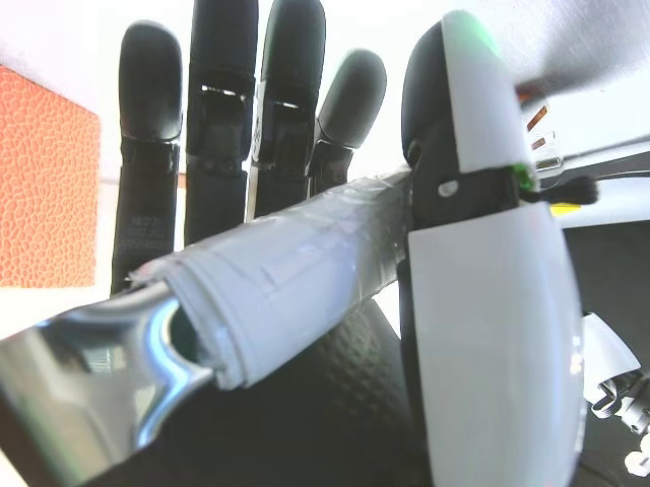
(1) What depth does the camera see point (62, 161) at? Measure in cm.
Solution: 15.5 cm
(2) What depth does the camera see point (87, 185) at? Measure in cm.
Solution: 16.9 cm
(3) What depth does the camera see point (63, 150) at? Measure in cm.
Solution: 15.5 cm
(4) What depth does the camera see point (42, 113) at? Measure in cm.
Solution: 14.4 cm
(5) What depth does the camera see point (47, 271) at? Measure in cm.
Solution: 15.0 cm
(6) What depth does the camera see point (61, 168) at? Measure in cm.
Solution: 15.4 cm
